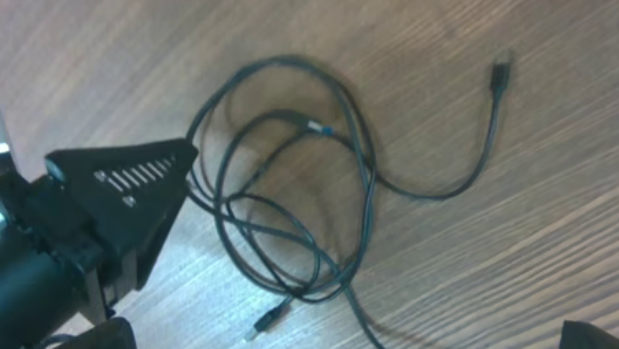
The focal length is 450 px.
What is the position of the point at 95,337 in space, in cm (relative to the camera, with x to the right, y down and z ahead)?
(-3.9, 3.0, 8.4)

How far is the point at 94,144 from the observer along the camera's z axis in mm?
434

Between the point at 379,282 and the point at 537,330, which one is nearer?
the point at 537,330

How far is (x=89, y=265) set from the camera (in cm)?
21.5

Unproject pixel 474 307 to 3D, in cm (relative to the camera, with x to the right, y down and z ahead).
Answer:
(10.4, 8.3, 27.0)

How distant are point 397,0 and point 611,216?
7.36 inches

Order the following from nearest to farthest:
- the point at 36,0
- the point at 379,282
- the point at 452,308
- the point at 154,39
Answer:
the point at 452,308 < the point at 379,282 < the point at 154,39 < the point at 36,0

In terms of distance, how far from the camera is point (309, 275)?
1.068 ft

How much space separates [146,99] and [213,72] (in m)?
0.076

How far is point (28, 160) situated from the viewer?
48.2 centimetres

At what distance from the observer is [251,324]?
0.351 m

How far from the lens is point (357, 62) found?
306 millimetres

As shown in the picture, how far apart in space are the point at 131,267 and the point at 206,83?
173 mm

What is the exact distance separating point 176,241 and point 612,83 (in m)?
0.337

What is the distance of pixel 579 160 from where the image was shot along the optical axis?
240 millimetres

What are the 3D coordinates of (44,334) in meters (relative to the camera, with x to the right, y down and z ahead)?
(-0.129, 0.079, 0.230)

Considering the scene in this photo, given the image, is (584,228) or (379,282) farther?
(379,282)

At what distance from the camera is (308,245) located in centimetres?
32.6

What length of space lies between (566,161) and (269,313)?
232mm

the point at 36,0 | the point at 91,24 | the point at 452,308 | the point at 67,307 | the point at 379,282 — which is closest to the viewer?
the point at 67,307

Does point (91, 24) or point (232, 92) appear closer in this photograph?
point (232, 92)

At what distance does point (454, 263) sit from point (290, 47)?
0.631 ft

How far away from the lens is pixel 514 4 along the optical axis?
0.257m
